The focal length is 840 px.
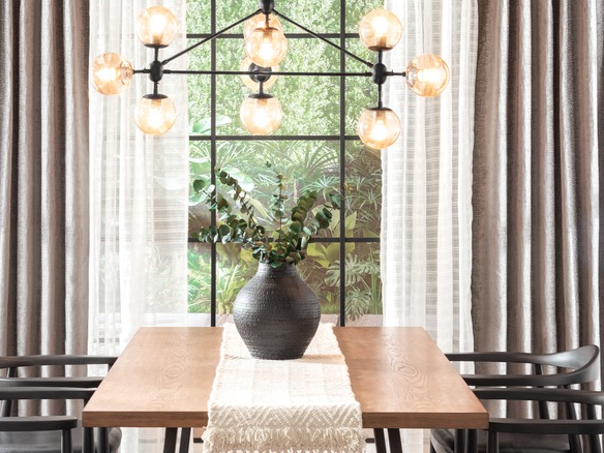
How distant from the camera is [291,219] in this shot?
2.43 m

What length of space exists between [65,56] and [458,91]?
1587mm

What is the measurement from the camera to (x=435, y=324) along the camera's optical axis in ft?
11.4

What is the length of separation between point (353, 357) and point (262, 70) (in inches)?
35.4

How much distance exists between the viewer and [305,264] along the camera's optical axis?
716cm

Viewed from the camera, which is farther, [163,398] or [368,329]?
[368,329]

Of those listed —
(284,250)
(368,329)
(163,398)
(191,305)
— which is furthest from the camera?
(191,305)

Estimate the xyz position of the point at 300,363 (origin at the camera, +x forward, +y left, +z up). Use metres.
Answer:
(2.41, 0.00, -0.40)

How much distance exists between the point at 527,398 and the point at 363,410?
0.63 m

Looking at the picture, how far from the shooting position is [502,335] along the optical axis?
11.1 feet

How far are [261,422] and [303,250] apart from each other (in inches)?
26.9

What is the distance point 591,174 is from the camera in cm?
336

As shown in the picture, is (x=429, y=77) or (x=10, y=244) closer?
(x=429, y=77)

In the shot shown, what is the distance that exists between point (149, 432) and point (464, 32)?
2050mm

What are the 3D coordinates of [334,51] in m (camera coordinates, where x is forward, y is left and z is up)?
(6.88, -0.27, 1.44)

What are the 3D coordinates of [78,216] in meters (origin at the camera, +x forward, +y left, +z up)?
(3.35, 0.90, 0.04)

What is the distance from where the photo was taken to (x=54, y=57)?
10.9 feet

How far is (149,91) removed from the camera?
3364 mm

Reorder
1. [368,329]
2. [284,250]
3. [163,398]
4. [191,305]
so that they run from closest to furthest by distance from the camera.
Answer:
[163,398] → [284,250] → [368,329] → [191,305]

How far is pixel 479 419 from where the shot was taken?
194cm

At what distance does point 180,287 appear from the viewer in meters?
3.41

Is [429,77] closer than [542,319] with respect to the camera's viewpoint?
Yes

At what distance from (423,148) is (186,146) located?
3.15 ft
